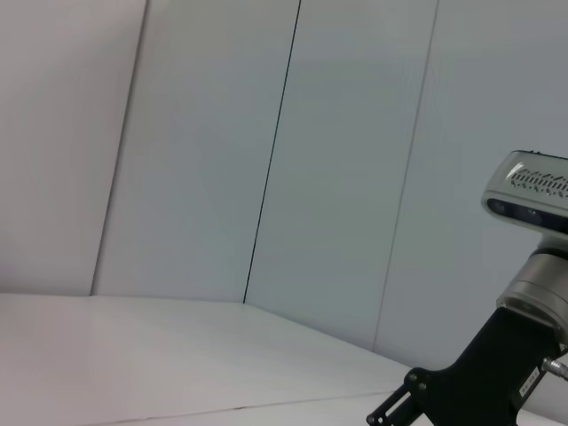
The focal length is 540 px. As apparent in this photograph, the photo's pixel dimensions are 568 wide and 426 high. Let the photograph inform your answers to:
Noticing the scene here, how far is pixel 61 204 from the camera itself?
102.7 cm

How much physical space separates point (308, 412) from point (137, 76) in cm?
75.4

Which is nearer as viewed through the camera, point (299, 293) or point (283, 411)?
point (283, 411)

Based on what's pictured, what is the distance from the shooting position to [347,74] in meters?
1.214

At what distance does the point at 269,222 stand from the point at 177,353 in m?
0.571

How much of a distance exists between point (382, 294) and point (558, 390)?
1.138ft

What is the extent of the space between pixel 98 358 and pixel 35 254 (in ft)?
1.310

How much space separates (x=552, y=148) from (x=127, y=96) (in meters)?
0.781

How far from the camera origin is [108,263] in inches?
43.28

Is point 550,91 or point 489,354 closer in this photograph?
point 489,354

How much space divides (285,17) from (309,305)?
688 millimetres

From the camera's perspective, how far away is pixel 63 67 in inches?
39.33

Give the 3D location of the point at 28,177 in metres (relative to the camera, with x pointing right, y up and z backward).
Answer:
(-0.449, 0.069, -0.983)

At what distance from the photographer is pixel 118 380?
627 millimetres

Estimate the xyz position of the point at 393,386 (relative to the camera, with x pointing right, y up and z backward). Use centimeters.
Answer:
(17.7, -26.1, -83.2)

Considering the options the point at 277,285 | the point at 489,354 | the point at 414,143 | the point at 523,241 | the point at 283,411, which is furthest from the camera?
the point at 277,285

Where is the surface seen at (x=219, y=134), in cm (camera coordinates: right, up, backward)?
(-13.3, 18.5, -122.7)

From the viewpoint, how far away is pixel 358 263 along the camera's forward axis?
1116 mm

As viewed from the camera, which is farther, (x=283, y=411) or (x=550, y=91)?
(x=550, y=91)

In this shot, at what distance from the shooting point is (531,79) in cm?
93.2

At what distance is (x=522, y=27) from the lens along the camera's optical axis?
3.153 feet

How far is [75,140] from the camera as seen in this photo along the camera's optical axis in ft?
3.374

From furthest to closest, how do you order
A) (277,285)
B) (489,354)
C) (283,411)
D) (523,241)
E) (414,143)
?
(277,285), (414,143), (523,241), (283,411), (489,354)
